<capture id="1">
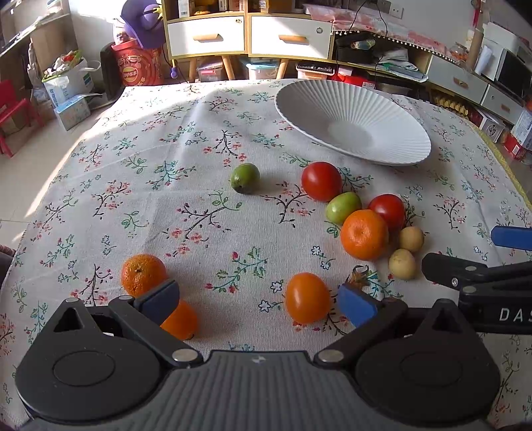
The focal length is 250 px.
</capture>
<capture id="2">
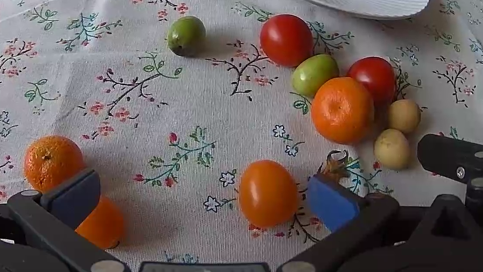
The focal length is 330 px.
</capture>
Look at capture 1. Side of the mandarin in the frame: left.
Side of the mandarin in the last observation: left.
